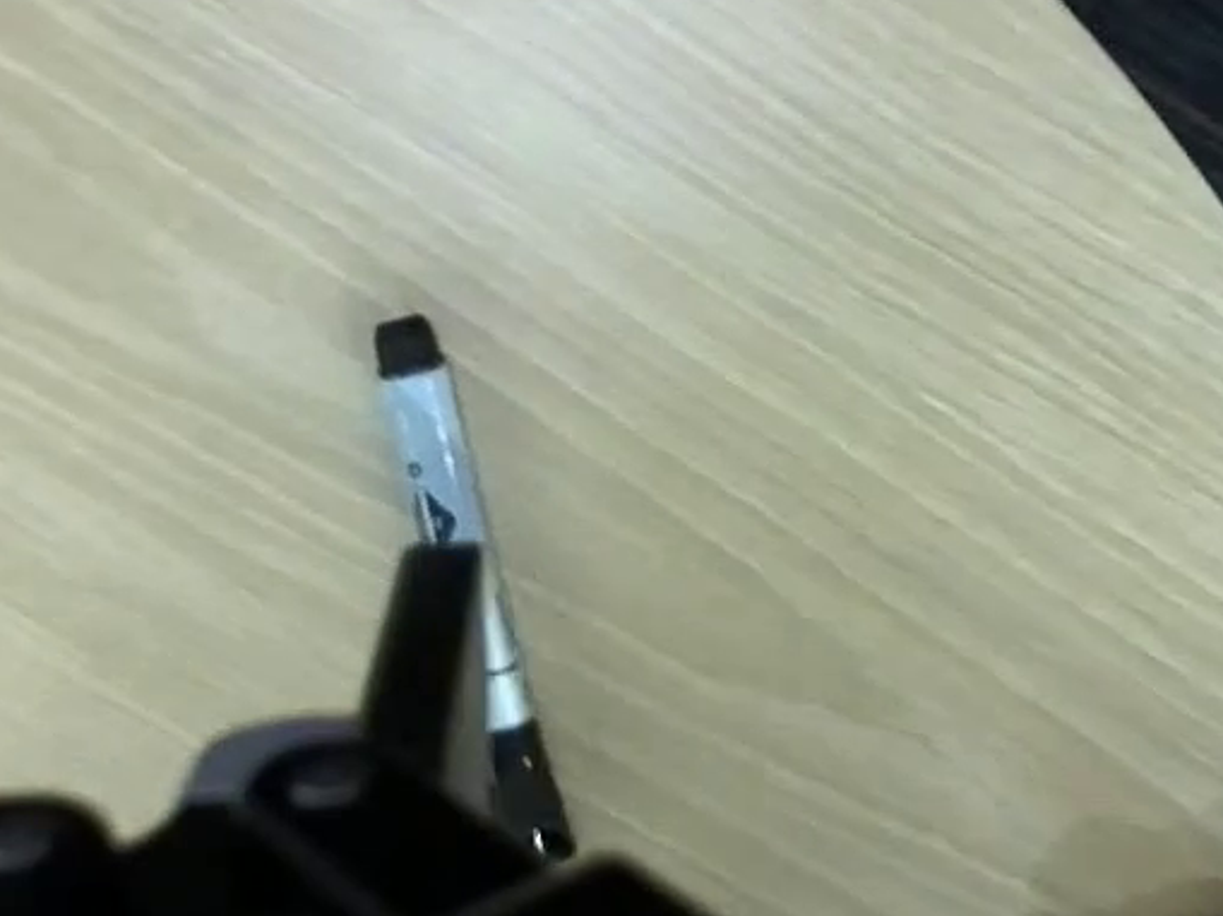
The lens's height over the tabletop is 41.5 cm.
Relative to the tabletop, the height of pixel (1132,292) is 0.0 cm.
